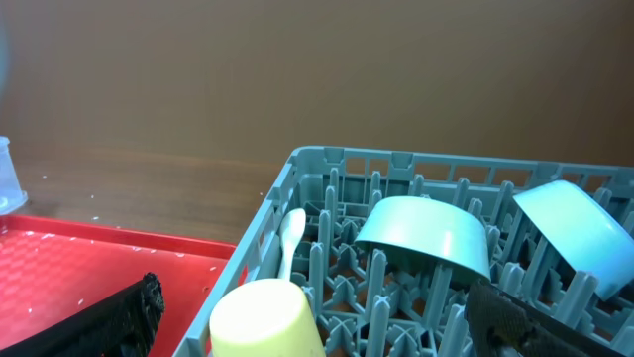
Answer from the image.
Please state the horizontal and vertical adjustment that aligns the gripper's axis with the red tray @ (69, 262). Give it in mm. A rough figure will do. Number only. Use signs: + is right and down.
-290, 176
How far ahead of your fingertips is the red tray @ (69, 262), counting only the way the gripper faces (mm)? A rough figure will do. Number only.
226
